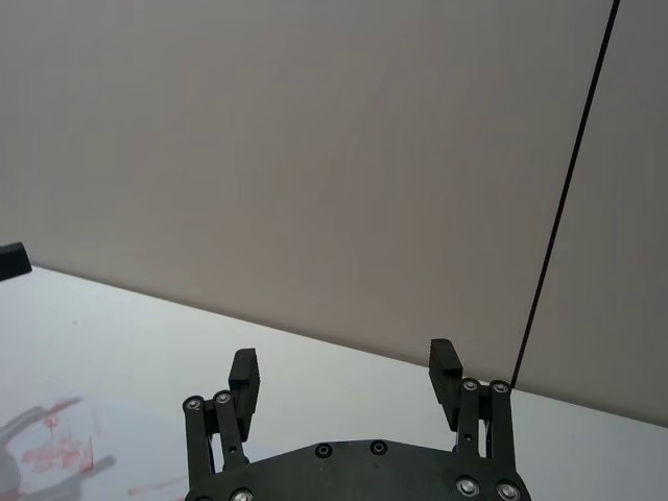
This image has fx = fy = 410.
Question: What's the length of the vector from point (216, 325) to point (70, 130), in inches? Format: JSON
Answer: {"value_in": 12.3}

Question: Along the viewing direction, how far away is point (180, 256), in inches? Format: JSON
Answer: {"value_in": 21.0}

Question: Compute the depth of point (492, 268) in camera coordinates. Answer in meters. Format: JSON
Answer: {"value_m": 0.434}

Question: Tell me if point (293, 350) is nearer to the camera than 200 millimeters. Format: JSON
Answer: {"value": false}

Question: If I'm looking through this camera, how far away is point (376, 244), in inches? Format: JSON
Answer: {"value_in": 18.1}

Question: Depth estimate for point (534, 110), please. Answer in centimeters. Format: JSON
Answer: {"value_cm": 38.1}

